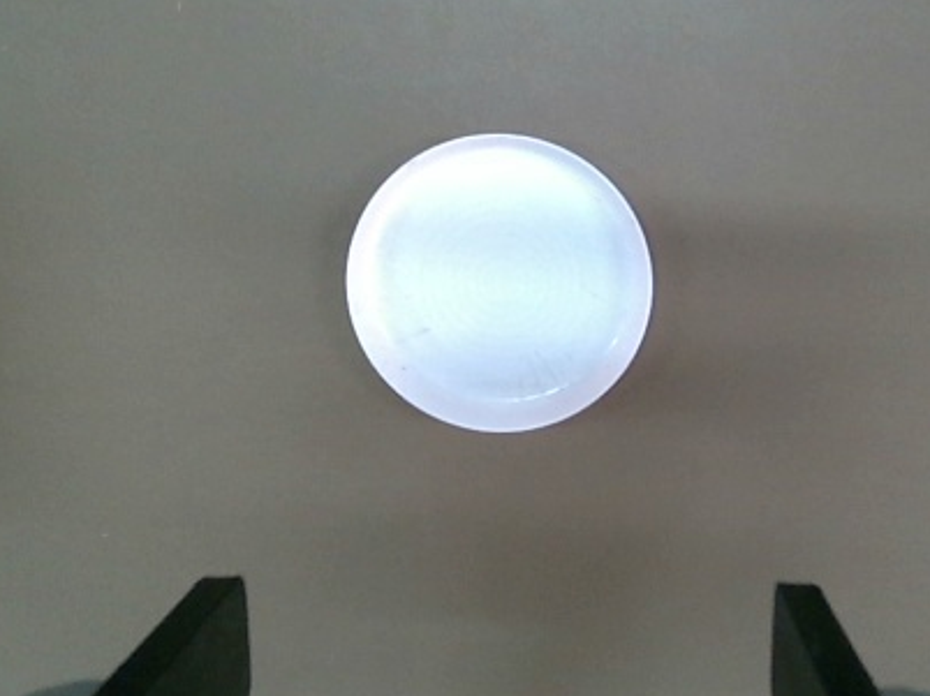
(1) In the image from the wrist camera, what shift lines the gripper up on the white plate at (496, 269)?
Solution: 0.035 meters left, 0.020 meters up
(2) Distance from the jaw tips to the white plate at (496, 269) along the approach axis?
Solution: 0.397 meters
